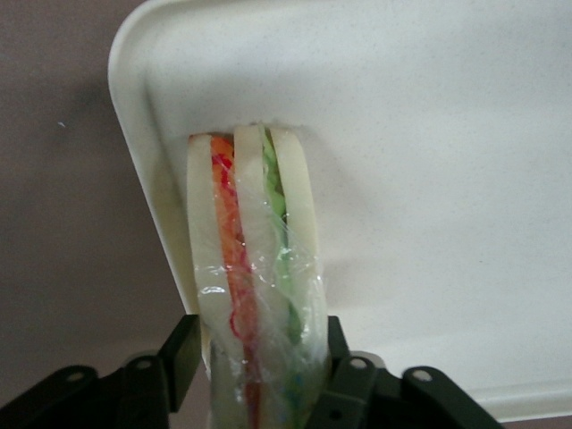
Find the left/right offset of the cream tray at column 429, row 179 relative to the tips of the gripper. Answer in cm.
8.2 cm right.
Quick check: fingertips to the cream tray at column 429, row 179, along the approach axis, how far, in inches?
Approximately 0.7 in.
